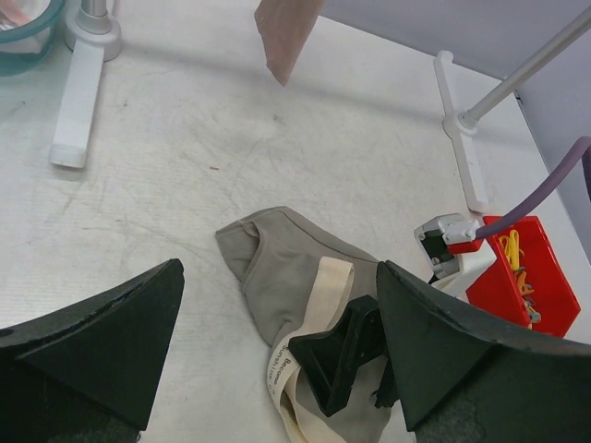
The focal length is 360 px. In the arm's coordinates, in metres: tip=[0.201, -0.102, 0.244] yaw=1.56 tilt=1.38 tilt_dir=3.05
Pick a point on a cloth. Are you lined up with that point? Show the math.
Cloth: pixel (273, 248)
Spot straight below the gripper: (186, 346)
Offset right in the image ≈ 0.071 m
Offset up in the image ≈ 0.103 m
Image right, in the arm's axes = (cos(yaw), sin(yaw)) = (cos(1.56), sin(1.56)) = (0.011, 1.000)
Image up, in the arm's axes = (-sin(yaw), cos(yaw)) = (-1.000, 0.011)
Move = offset right × image right + offset up × image up = 0.071 × (0.011, 1.000) + 0.103 × (-1.000, 0.011) = (-0.102, 0.072) m
New position = tip + move = (0.201, -0.102) + (-0.102, 0.072) = (0.099, -0.030) m
Length of the move = √((-0.102)² + 0.072²) = 0.125 m
Lined up (within 0.02 m)? 0.125 ≥ 0.02, so no
